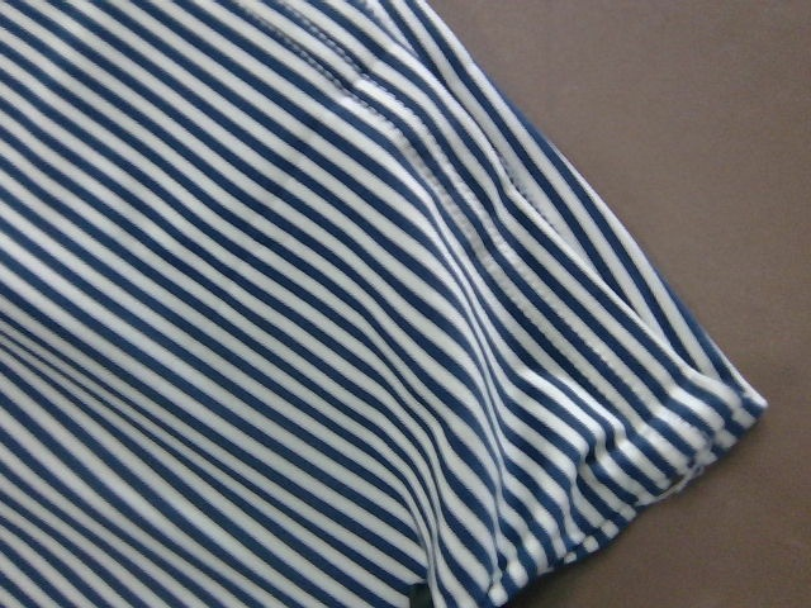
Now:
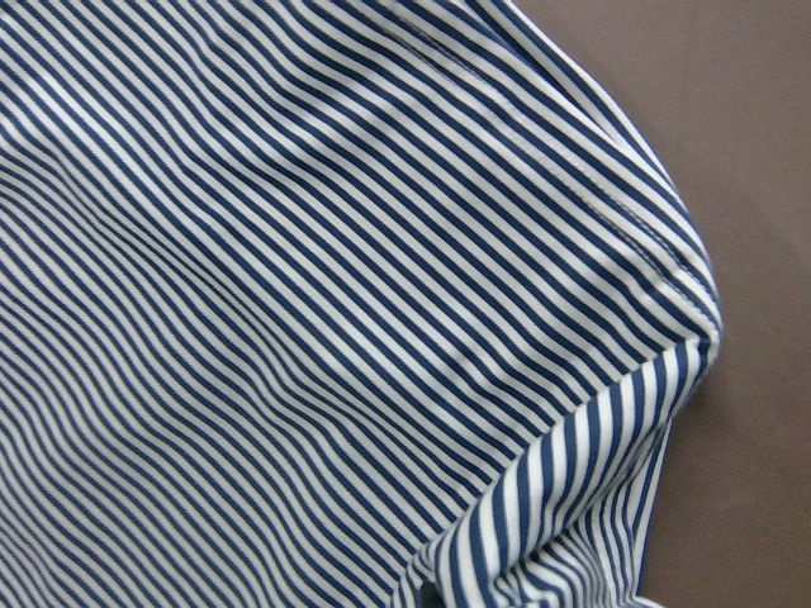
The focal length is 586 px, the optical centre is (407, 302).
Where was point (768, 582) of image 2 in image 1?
out of view
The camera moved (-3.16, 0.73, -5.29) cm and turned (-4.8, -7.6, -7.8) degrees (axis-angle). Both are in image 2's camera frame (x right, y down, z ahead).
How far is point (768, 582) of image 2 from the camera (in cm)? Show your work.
Match in image 1: out of view, so can't triangulate
Estimated depth: about 19.7 cm
